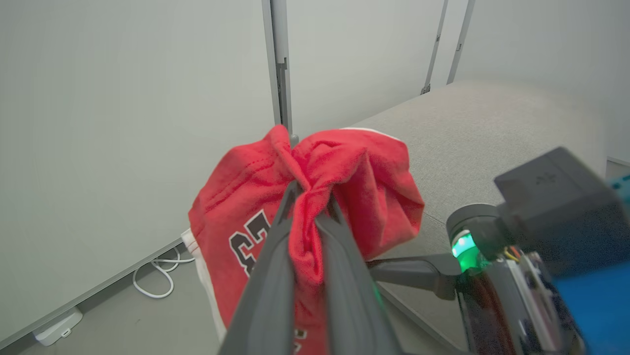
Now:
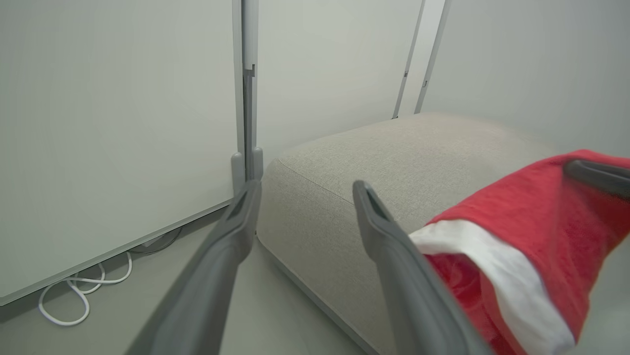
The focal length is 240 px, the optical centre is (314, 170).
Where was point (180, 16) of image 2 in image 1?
[217, 25]
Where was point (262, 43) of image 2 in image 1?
[292, 35]
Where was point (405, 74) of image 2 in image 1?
[437, 38]
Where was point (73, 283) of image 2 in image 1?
[156, 263]
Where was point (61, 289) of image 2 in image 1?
[148, 268]
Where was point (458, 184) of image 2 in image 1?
[492, 168]
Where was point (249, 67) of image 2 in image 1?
[281, 61]
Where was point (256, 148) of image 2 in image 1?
[292, 135]
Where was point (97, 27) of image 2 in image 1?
[151, 49]
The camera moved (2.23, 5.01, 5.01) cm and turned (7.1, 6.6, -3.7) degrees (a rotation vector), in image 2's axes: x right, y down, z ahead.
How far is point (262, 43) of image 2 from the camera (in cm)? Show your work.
Same point in image 1: (292, 35)
Lens distortion: small
With the camera's turn undone = (292, 35) rotated by (-7.1, -6.6, 3.7) degrees = (273, 68)
Parallax in y = 68 - 43 = 25 px
Pixels from centre = 68 - 170 = -102 px
Depth = (focal length * move down - pixels from centre * move ahead) / parallax = (240 * 5.01 - (-102) * 5.01) / 25 = (1202.4 - (-511.02)) / 25 = 1713.42 / 25 = 68.5 cm
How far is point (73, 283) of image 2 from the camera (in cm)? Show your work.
Same point in image 1: (156, 263)
Lens distortion: too large to triangulate
Estimated depth ~ 55.6 cm
